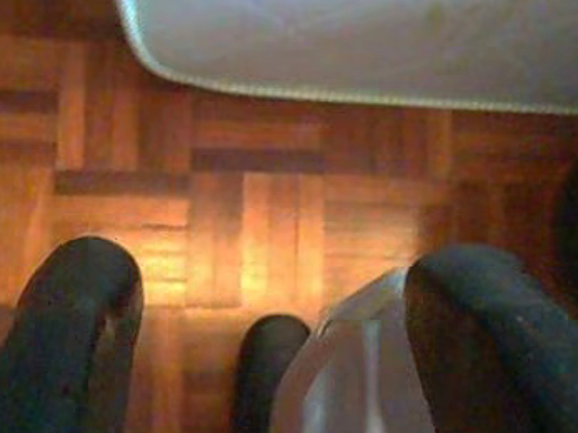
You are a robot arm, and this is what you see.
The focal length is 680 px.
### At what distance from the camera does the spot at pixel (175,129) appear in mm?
625 mm.

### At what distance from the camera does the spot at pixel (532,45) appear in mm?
523 mm.

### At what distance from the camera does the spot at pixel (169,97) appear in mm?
629 mm.

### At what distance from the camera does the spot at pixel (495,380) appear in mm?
76 mm.

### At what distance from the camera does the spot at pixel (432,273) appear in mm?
99 mm.

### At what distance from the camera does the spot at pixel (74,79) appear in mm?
621 mm.

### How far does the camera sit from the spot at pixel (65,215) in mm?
602 mm.

